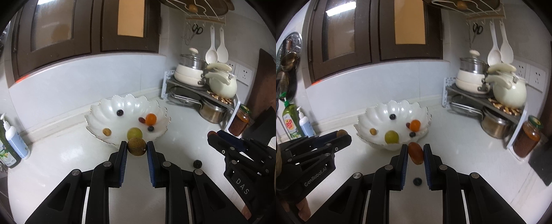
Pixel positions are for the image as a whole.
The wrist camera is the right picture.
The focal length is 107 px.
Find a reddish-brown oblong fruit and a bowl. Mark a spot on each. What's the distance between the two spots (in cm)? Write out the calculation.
Reddish-brown oblong fruit: pixel (416, 153), depth ≈ 11.8 cm
Bowl: pixel (365, 118), depth ≈ 41.5 cm
Gap in the image plane ≈ 21.5 cm
Depth gap = 41.5 − 11.8 = 29.7 cm
Distance = √(gap in the image plane² + depth gap²) = √(21.5² + 29.7²) = 36.7 cm
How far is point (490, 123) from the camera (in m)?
0.348
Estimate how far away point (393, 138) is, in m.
0.327
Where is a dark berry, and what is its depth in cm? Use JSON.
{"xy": [417, 181], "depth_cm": 22.9}
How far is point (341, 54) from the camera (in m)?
0.361
